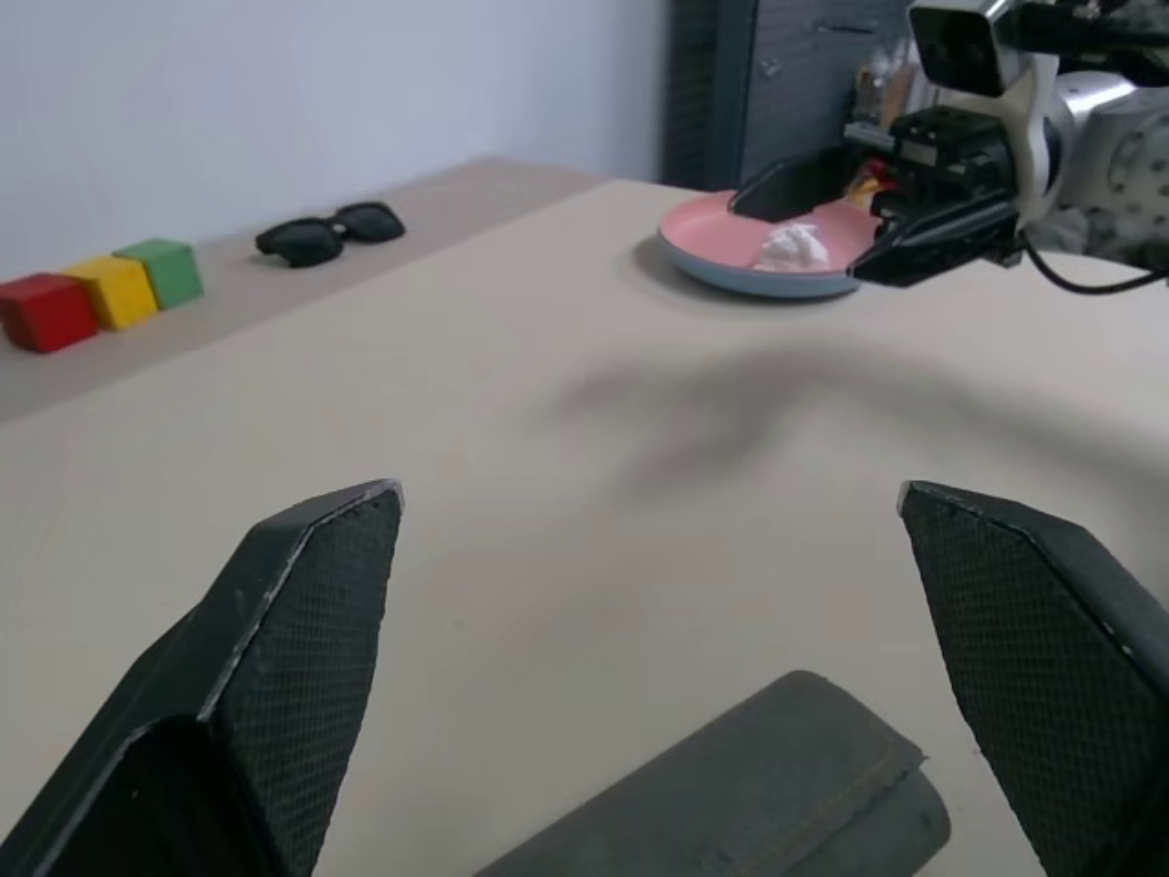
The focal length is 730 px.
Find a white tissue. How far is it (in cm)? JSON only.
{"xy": [793, 247], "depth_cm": 57.6}
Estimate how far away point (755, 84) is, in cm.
109.5
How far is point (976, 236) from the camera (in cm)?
29.2
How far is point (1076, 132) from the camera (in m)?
0.303
